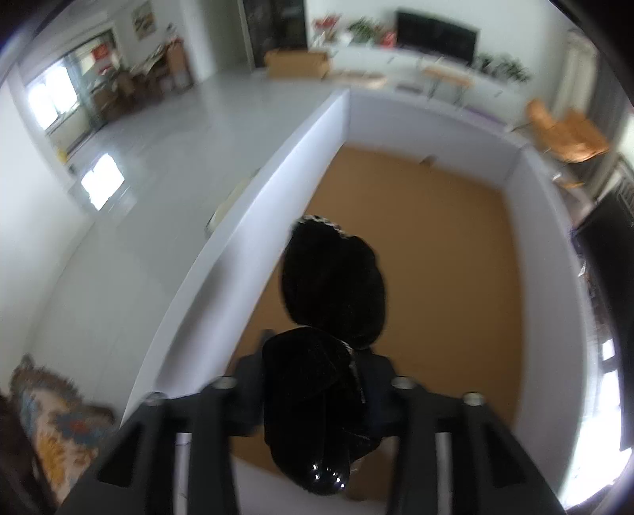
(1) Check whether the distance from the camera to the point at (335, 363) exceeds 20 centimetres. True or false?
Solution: False
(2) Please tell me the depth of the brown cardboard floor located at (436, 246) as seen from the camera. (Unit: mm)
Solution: Approx. 249 millimetres
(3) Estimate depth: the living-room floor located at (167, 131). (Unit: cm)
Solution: Approx. 195.6 centimetres
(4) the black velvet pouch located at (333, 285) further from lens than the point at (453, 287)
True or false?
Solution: False
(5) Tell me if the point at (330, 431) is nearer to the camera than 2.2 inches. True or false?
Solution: False
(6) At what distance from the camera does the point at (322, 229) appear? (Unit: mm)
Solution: Approx. 98 millimetres
